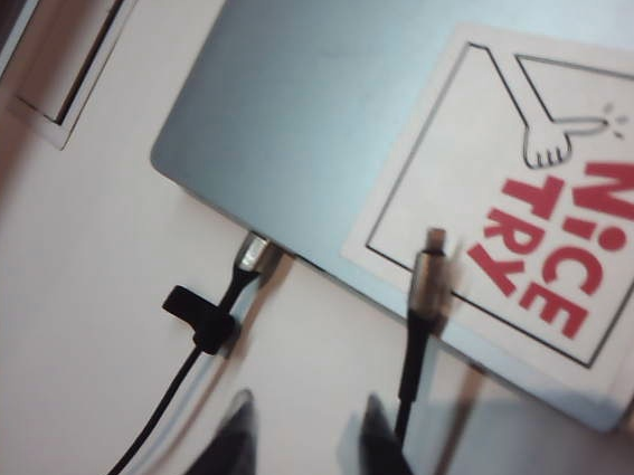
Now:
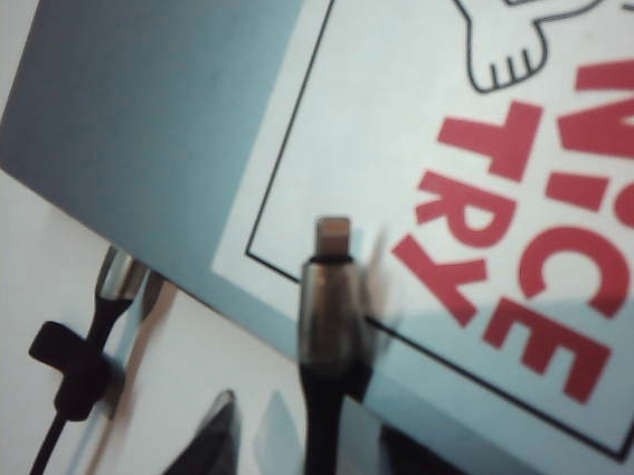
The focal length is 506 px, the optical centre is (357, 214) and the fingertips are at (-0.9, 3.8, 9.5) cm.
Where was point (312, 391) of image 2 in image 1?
[415, 327]
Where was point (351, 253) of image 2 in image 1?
[444, 250]
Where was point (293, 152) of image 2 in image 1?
[405, 186]
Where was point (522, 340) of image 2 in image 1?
[541, 305]
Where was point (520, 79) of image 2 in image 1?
[553, 164]
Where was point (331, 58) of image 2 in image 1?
[438, 133]
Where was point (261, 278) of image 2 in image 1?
[376, 263]
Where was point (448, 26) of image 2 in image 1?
[514, 127]
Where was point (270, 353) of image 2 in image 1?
[375, 315]
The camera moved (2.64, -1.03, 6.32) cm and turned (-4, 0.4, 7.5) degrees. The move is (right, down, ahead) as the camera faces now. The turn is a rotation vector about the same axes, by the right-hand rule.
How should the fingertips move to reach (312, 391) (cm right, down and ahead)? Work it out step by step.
In image 1: (415, 327)
Lens distortion: small
With the camera's turn undone = (415, 327) rotated by (4, -0.4, -7.5) degrees = (423, 282)
Shift in x = 423 - 312 = 111 px
Pixels from centre = 423 - 357 = 66 px
Depth = (focal length * move right - pixels from centre * move ahead) / shift = (506 * 2.64 - 66 * 6.32) / 111 = (1335.84 - 417.12) / 111 = 918.72 / 111 = 8.3 cm
Right of the camera = (x - centre x) * depth / focal length = (312 - 357) * 8.3 / 506 = -0.7 cm
Down from the camera = (y - centre y) * depth / focal length = (391 - 214) * 8.3 / 506 = 2.9 cm
From the fingertips = (right, down, depth) - fingertips = (-0.7, 2.9, 8.3) - (-0.9, 3.8, 9.5) = (0.2, -0.9, -1.2) cm
Is that point where the fingertips would close? maybe
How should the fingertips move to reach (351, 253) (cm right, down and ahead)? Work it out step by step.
In image 1: (444, 250)
Lens distortion: small
With the camera's turn undone = (444, 250) rotated by (4, -0.4, -7.5) degrees = (442, 203)
Shift in x = 442 - 351 = 91 px
Pixels from centre = 442 - 357 = 85 px
Depth = (focal length * move right - pixels from centre * move ahead) / shift = (506 * 2.64 - 85 * 6.32) / 91 = (1335.84 - 537.2) / 91 = 798.64 / 91 = 8.8 cm
Right of the camera = (x - centre x) * depth / focal length = (351 - 357) * 8.8 / 506 = -0.1 cm
Down from the camera = (y - centre y) * depth / focal length = (253 - 214) * 8.8 / 506 = 0.7 cm
From the fingertips = (right, down, depth) - fingertips = (-0.1, 0.7, 8.8) - (-0.9, 3.8, 9.5) = (0.8, -3.1, -0.7) cm
Is that point where the fingertips would close? no
